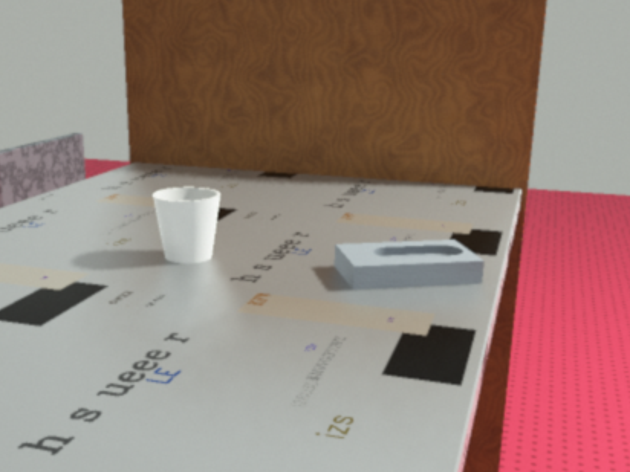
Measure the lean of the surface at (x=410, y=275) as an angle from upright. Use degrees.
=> 0
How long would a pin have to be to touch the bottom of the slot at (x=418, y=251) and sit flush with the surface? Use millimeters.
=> 10
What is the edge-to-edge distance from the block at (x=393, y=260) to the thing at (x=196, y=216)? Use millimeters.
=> 146
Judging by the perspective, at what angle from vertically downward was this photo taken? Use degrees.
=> 75
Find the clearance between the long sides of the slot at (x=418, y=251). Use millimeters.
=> 44
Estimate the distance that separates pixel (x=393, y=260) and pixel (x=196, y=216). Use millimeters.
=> 234
